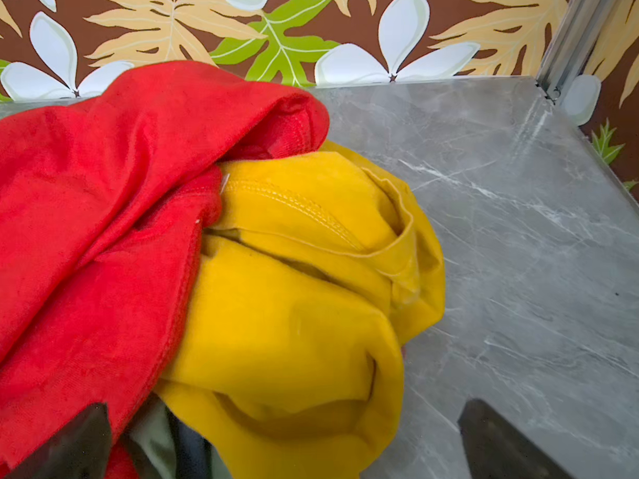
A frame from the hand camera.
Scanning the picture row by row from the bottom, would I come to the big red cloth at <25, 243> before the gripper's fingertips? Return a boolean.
False.
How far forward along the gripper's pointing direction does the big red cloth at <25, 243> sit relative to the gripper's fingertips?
Around 80 millimeters forward.
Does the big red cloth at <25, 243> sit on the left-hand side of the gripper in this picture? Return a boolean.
true
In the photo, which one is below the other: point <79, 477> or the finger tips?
Point <79, 477> appears below the finger tips in the photo.
